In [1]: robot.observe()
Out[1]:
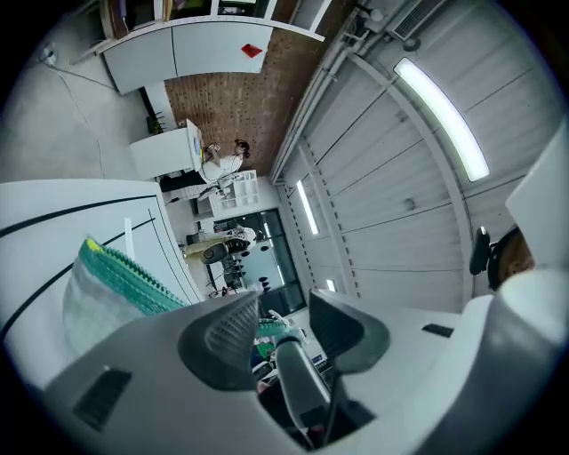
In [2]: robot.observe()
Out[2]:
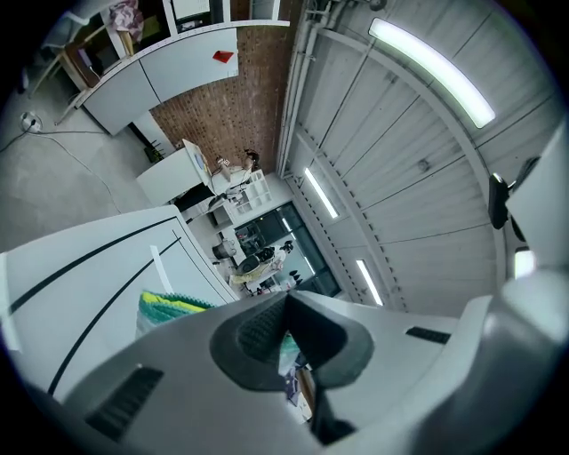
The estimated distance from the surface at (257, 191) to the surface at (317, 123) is 2.25 meters.
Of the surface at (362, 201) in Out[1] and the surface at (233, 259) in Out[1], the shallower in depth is the surface at (362, 201) in Out[1].
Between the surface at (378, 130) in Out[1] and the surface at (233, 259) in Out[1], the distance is 4.31 meters.
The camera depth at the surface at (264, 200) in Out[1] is 4.13 meters.
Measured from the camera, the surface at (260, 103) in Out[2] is 1.84 meters away.
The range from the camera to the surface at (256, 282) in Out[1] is 3.86 meters.
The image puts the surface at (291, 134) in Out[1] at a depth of 2.46 meters.
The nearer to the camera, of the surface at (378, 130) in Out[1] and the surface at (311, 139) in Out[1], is the surface at (378, 130) in Out[1].
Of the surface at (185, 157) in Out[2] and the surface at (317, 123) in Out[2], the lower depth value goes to the surface at (185, 157) in Out[2].
